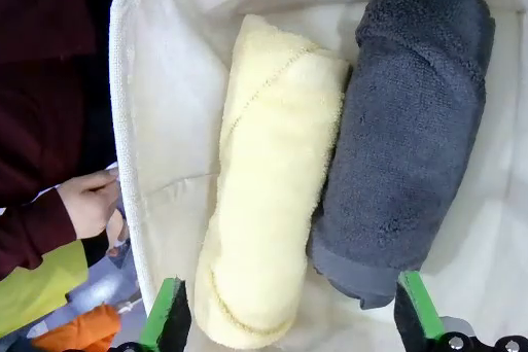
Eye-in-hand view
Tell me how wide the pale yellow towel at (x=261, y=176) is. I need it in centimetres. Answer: Best guess: 6.6 centimetres.
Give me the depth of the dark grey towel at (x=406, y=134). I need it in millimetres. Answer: It's roughly 184 millimetres from the lens.
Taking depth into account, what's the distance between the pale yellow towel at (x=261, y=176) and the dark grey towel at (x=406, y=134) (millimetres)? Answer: Best guess: 88 millimetres.
